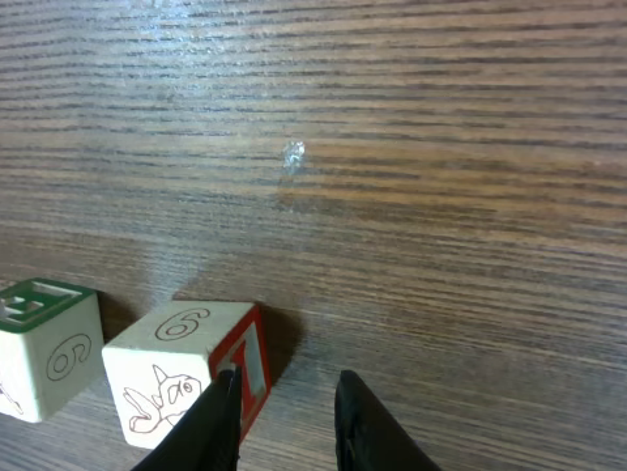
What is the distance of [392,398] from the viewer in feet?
0.380

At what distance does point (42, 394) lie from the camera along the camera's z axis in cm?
11.7

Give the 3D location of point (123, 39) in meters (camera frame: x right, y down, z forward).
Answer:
(-0.049, -0.051, 0.107)

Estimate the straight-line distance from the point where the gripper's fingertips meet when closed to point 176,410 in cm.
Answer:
2.7

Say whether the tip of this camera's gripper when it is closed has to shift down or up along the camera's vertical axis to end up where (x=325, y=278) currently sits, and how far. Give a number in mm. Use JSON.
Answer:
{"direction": "up", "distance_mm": 24}

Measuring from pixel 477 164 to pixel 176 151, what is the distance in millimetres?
75

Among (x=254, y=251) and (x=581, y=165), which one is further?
(x=254, y=251)

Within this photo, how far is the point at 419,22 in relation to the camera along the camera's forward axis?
3.47 inches

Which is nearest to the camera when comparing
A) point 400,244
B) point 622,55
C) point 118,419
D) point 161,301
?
point 622,55

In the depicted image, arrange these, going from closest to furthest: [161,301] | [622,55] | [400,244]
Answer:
[622,55], [400,244], [161,301]

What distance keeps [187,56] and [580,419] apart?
129mm

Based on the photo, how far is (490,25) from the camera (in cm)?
8.5

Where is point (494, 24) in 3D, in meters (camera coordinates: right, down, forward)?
(0.035, -0.042, 0.085)

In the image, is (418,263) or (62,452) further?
(62,452)

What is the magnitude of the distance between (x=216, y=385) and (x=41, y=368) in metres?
0.068

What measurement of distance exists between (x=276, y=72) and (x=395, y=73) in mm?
27

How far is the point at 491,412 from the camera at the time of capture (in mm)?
109

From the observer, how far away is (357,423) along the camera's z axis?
7.0cm

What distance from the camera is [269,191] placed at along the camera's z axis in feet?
0.354

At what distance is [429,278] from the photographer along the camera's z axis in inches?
4.06

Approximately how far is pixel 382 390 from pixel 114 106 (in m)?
0.107

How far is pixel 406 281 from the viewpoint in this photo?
0.105 m

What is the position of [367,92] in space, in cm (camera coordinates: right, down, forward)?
(1.2, -3.2, 9.5)

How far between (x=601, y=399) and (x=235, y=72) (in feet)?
0.376

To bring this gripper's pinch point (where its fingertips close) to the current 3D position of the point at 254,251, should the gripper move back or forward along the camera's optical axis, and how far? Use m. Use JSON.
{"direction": "forward", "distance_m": 0.019}

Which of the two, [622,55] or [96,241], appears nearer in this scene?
[622,55]

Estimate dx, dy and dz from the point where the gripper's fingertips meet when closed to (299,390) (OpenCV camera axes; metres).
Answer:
(0.002, 0.011, 0.029)
